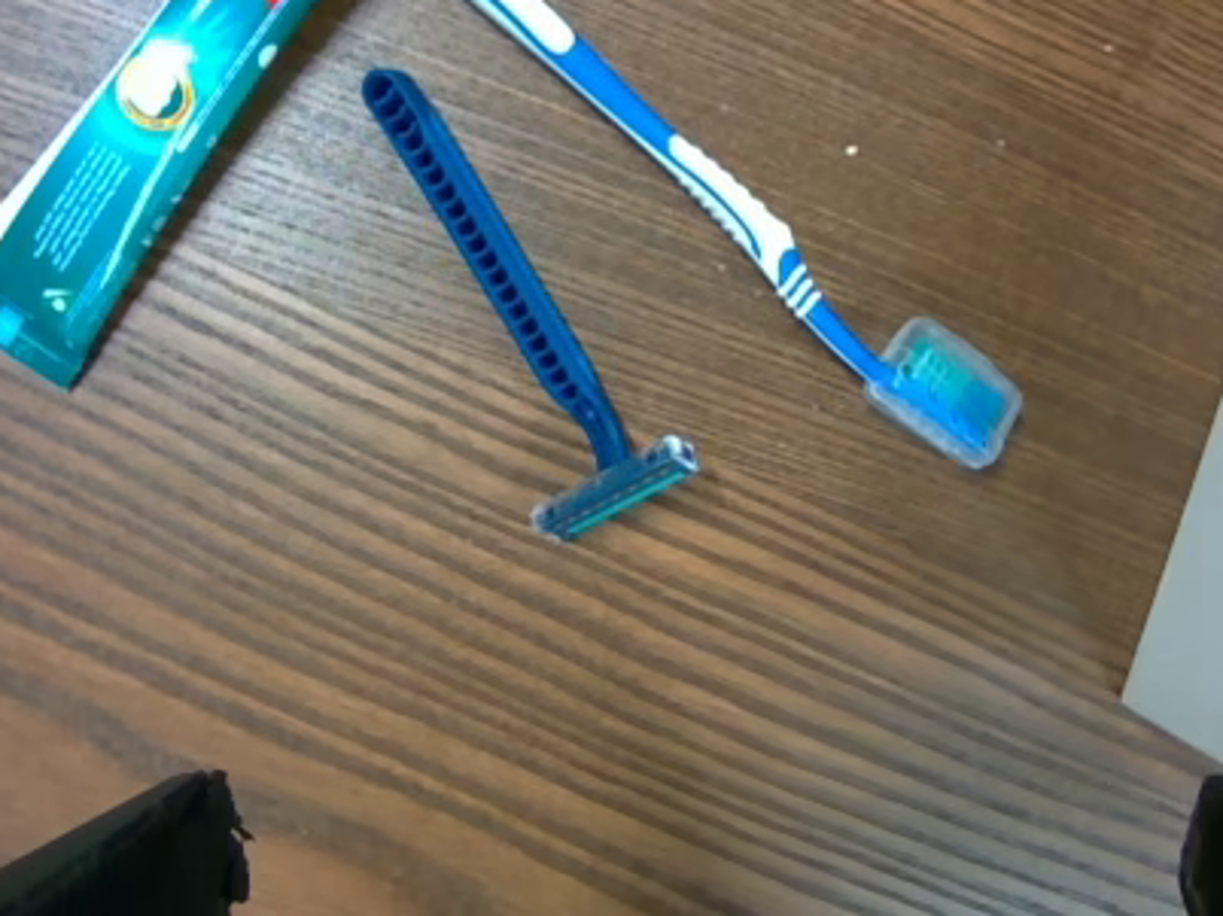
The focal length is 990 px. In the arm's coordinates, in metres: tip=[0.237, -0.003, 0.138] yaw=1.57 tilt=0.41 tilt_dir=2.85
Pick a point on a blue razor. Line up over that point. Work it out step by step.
Blue razor: at (637, 476)
Going straight down, the gripper lands at: (639, 570)
Error right in the picture ≈ -0.002 m
Error up in the picture ≈ 0.025 m
Picture right, in the arm's axes = (cos(yaw), sin(yaw)) = (cos(1.57), sin(1.57)) = (0.001, 1.000)
Picture up, in the arm's axes = (-sin(yaw), cos(yaw)) = (-1.000, 0.001)
Move = error right × picture right + error up × picture up = -0.002 × (0.001, 1.000) + 0.025 × (-1.000, 0.001) = (-0.025, -0.002) m
Target = tip + move = (0.237, -0.003) + (-0.025, -0.002) = (0.212, -0.005) m
Length of the move = √((-0.025)² + (-0.002)²) = 0.025 m
Lined up before the move (within 0.02 m)? 0.025 ≥ 0.02, so no
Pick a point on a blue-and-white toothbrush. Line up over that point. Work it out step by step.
Blue-and-white toothbrush: at (941, 391)
Going straight down, the gripper lands at: (639, 570)
Error right in the picture ≈ 0.071 m
Error up in the picture ≈ 0.045 m
Picture right, in the arm's axes = (cos(yaw), sin(yaw)) = (cos(1.57), sin(1.57)) = (0.001, 1.000)
Picture up, in the arm's axes = (-sin(yaw), cos(yaw)) = (-1.000, 0.001)
Move = error right × picture right + error up × picture up = 0.071 × (0.001, 1.000) + 0.045 × (-1.000, 0.001) = (-0.045, 0.071) m
Target = tip + move = (0.237, -0.003) + (-0.045, 0.071) = (0.192, 0.068) m
Length of the move = √((-0.045)² + 0.071²) = 0.084 m
Lined up before the move (within 0.02 m)? 0.084 ≥ 0.02, so no
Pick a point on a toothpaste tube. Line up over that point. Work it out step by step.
Toothpaste tube: at (34, 275)
Going straight down, the gripper lands at: (639, 570)
Error right in the picture ≈ -0.133 m
Error up in the picture ≈ 0.069 m
Picture right, in the arm's axes = (cos(yaw), sin(yaw)) = (cos(1.57), sin(1.57)) = (0.001, 1.000)
Picture up, in the arm's axes = (-sin(yaw), cos(yaw)) = (-1.000, 0.001)
Move = error right × picture right + error up × picture up = -0.133 × (0.001, 1.000) + 0.069 × (-1.000, 0.001) = (-0.069, -0.133) m
Target = tip + move = (0.237, -0.003) + (-0.069, -0.133) = (0.168, -0.136) m
Length of the move = √((-0.069)² + (-0.133)²) = 0.150 m
Lined up before the move (within 0.02 m)? 0.150 ≥ 0.02, so no
